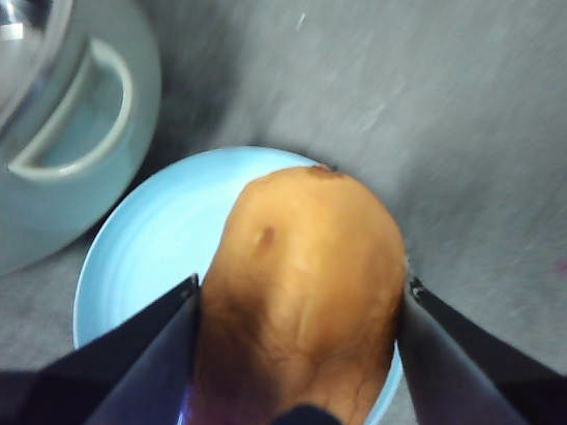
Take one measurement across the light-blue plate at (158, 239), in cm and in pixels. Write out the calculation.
Physical size: about 15.6 cm
Edge pixels: (74, 332), (252, 147)
Size in pixels = sqrt((252 - 74)^2 + (332 - 147)^2) = 257 px
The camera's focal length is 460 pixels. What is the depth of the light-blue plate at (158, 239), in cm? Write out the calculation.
Distance from the camera = focal length * physical size / size in pixels = 460 * 15.6 / 257 = 27.9 cm
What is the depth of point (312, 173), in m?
0.115
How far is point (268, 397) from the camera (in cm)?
9.9
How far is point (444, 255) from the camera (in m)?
0.305
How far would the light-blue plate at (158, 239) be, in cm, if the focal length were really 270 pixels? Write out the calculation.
Distance from the camera = focal length * physical size / size in pixels = 270 * 15.6 / 257 = 16.4 cm
